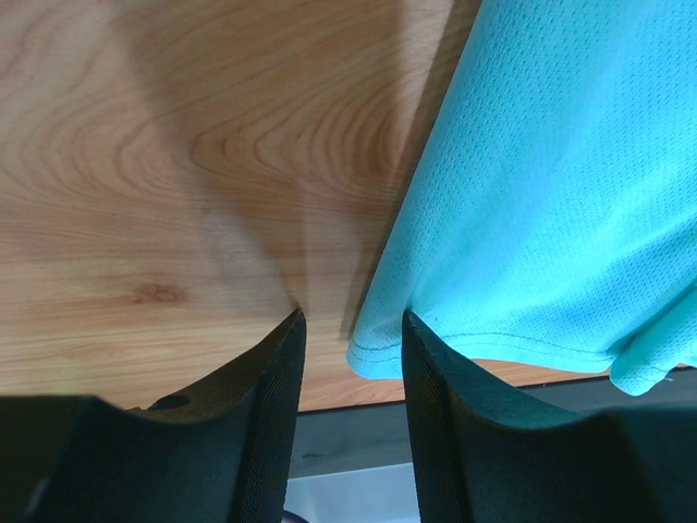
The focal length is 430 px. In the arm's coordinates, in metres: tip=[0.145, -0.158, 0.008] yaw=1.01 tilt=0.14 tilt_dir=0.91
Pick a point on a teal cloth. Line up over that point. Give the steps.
Teal cloth: pixel (540, 247)
Spot straight below the gripper: (352, 323)
Gap right in the image ≈ 0.057 m
Gap up in the image ≈ 0.033 m
Image right, in the arm's axes = (cos(yaw), sin(yaw)) = (cos(1.01), sin(1.01)) = (0.532, 0.847)
Image up, in the arm's axes = (-sin(yaw), cos(yaw)) = (-0.847, 0.532)
Move = gap right × image right + gap up × image up = 0.057 × (0.532, 0.847) + 0.033 × (-0.847, 0.532) = (0.002, 0.066) m
Target = tip + move = (0.145, -0.158) + (0.002, 0.066) = (0.147, -0.092) m
Distance to move = √(0.002² + 0.066²) = 0.066 m
Already lined up (within 0.02 m)? 0.066 ≥ 0.02, so no
